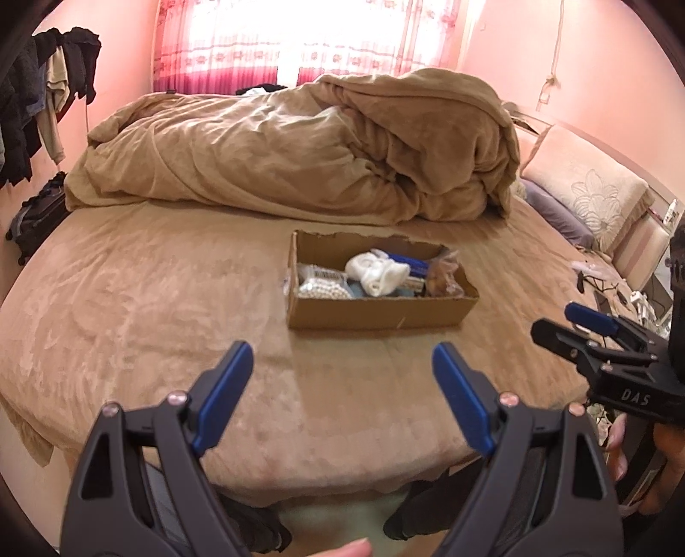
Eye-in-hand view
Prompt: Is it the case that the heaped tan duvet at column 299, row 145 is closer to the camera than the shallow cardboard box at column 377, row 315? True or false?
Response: false

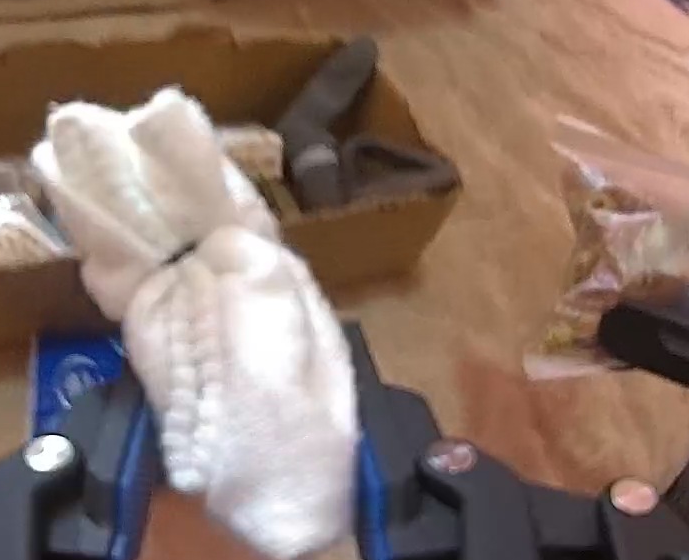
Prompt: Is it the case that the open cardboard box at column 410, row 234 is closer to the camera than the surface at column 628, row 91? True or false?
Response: true

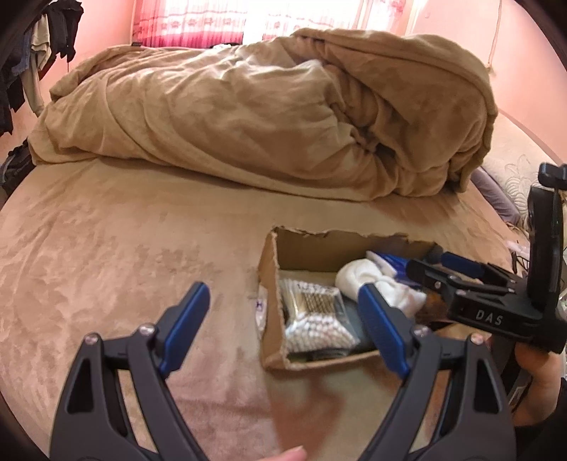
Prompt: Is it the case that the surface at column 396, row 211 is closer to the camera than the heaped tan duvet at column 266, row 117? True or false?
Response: false

